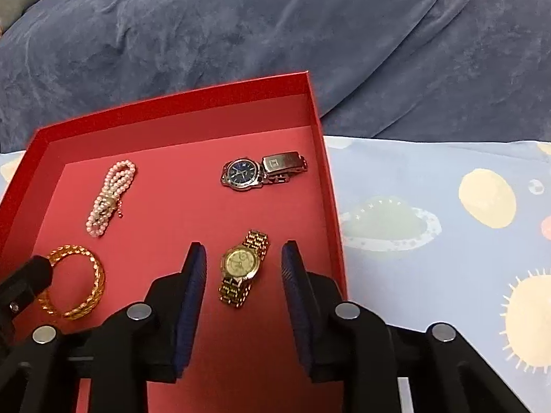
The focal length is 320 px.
Please report the distance between the lens and the pale blue planet-print cloth at pixel (494, 241). Answer in centimetres. A rough figure will do.
About 15 centimetres.
How long is the gold watch at pixel (241, 262), measured along its longest visible side? Answer in centimetres. A rough figure will do.
About 5 centimetres.
How far is it from the gold watch at pixel (241, 262) over to the pale blue planet-print cloth at pixel (494, 241)? Answer in centimetres. A rough figure will do.
About 16 centimetres.
